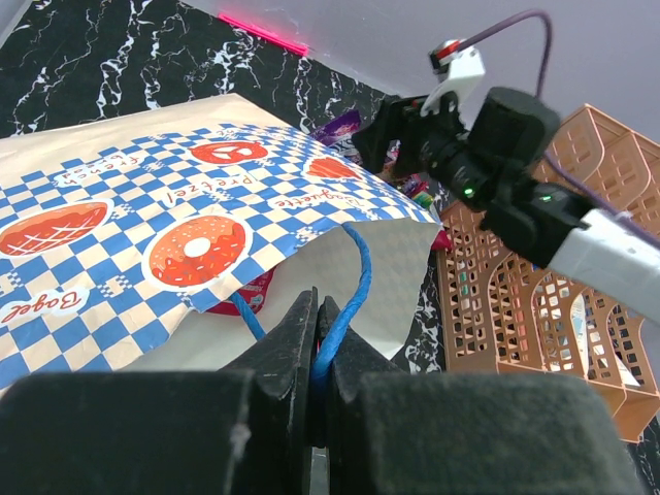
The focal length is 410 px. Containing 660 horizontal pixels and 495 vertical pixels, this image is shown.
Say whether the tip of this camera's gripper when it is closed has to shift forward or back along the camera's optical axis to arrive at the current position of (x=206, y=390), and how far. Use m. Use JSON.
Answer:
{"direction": "back", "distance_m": 0.116}

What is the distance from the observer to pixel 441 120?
0.443 meters

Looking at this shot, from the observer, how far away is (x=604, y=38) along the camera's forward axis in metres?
0.685

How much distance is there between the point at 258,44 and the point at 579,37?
55.0cm

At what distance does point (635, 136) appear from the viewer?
0.485m

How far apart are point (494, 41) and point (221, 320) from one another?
2.157ft

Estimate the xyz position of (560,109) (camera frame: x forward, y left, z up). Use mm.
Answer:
(814, -485, 287)

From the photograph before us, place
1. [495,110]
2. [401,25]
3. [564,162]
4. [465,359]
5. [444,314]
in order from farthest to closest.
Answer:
[401,25] → [444,314] → [465,359] → [564,162] → [495,110]

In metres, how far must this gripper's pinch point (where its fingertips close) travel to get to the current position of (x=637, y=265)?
0.323

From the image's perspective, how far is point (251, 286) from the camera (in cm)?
40.4

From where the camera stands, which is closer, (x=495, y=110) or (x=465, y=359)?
(x=495, y=110)

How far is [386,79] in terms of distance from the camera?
769mm

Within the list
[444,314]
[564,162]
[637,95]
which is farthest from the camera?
[637,95]

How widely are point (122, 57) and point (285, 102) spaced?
235 millimetres

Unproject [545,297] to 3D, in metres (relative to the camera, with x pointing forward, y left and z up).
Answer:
(0.620, -0.344, -0.073)

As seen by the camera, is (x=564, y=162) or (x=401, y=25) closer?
(x=564, y=162)

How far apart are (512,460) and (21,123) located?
0.562 metres

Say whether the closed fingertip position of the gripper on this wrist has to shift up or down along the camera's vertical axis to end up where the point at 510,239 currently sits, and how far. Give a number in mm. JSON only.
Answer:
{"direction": "up", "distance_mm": 29}

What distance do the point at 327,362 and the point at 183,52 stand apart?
631 millimetres

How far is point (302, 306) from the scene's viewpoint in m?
0.126

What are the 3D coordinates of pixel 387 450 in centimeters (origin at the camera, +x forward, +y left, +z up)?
(3.0, -0.5, -1.5)

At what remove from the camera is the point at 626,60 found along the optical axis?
0.718m

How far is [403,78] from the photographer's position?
0.766 metres

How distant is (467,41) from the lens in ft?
1.393

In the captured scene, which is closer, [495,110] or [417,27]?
[495,110]

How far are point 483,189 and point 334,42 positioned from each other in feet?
1.483

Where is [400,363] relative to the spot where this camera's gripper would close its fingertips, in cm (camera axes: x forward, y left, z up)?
(37.8, -10.4, -12.9)
